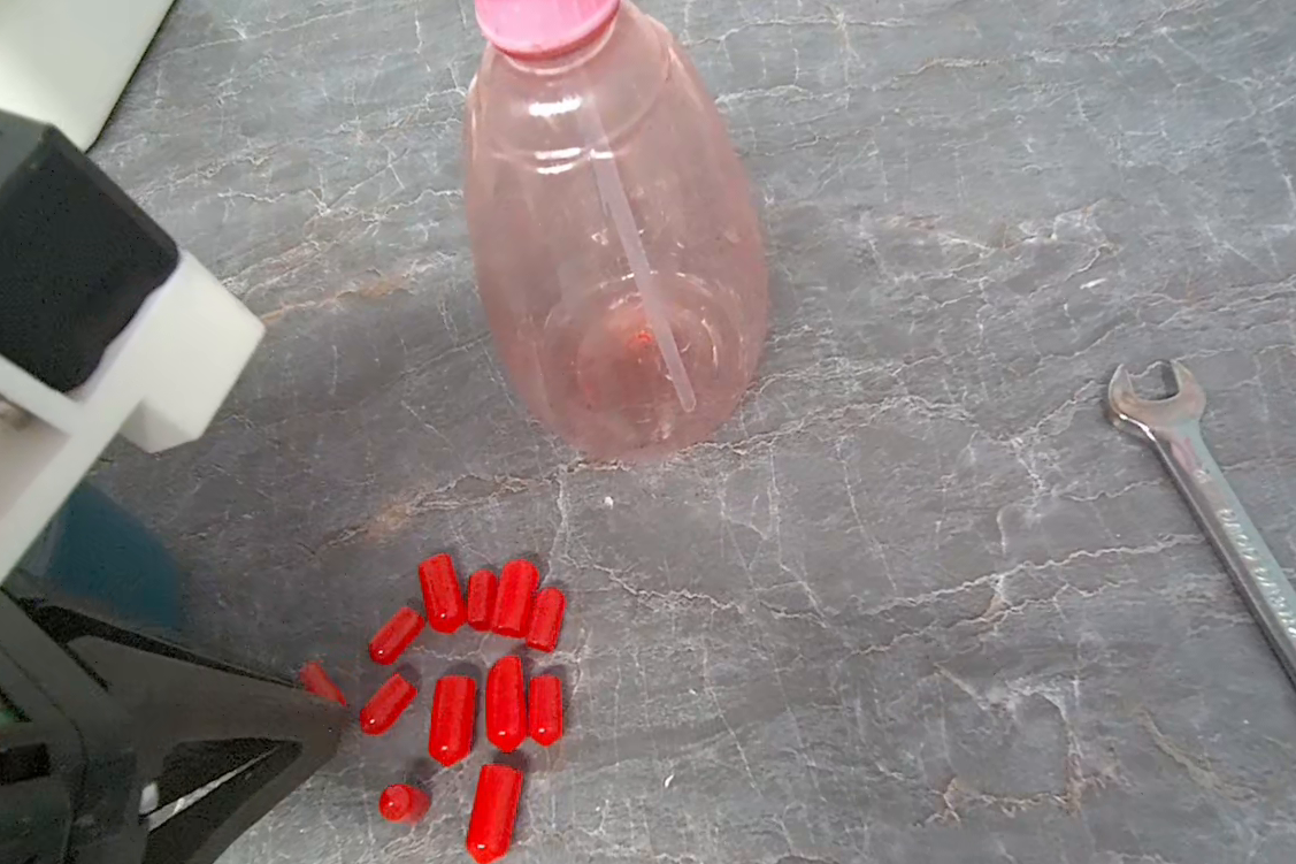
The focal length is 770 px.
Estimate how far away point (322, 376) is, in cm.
29.9
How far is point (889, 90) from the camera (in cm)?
31.1
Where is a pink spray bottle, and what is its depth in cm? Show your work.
Position in the image: (608, 190)
Opposite edges: (465, 179), (722, 120)
Span in the image = sqrt((722 - 465)^2 + (179 - 120)^2) = 264 px
Real span: about 6.5 cm
Distance from the camera = focal length * real span / span in the image = 770 * 6.5 / 264 = 19.0 cm
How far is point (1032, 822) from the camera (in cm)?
19.9
